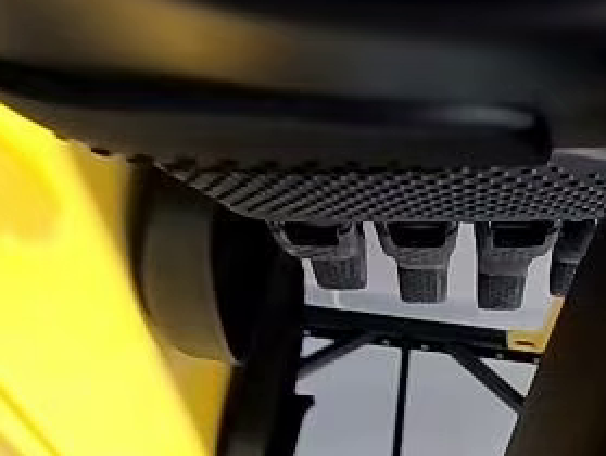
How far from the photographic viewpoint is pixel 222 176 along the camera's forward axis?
95 mm

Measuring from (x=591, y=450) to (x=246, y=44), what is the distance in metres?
0.049

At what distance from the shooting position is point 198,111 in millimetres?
71

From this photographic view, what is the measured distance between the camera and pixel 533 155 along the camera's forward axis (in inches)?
2.63

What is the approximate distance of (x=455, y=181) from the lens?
0.085 metres

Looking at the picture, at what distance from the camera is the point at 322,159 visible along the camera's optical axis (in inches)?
3.04

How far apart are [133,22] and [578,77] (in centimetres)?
3.9

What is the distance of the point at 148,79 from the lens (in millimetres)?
70

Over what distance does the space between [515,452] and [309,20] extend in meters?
0.048

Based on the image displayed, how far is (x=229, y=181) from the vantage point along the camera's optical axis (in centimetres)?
9.6

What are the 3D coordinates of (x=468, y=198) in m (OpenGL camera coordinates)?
(0.023, 0.004, -0.091)

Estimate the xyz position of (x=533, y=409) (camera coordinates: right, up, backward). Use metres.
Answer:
(0.024, -0.019, -0.066)

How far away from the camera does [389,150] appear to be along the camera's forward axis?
7.1cm

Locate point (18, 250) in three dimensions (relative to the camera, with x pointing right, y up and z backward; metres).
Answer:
(-0.100, -0.011, -0.278)

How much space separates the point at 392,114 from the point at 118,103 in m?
0.026

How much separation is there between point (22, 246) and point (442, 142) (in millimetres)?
243

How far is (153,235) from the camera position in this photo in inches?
15.11

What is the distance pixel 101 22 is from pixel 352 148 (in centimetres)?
2.4
